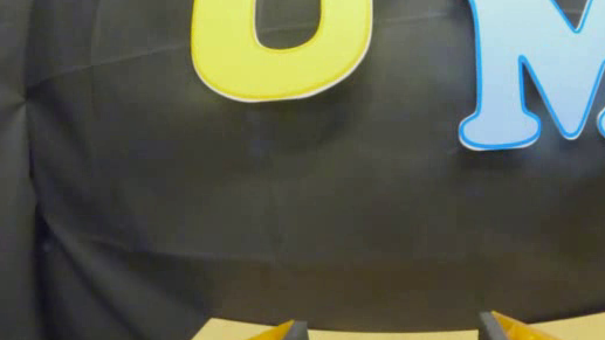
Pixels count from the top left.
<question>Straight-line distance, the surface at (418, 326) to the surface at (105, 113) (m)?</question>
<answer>0.715 m.</answer>
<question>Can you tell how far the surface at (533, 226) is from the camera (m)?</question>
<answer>0.465 m.</answer>
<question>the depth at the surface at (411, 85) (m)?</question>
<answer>0.499 m.</answer>
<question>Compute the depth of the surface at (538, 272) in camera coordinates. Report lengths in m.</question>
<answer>0.475 m.</answer>
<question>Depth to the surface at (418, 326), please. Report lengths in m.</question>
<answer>0.556 m.</answer>
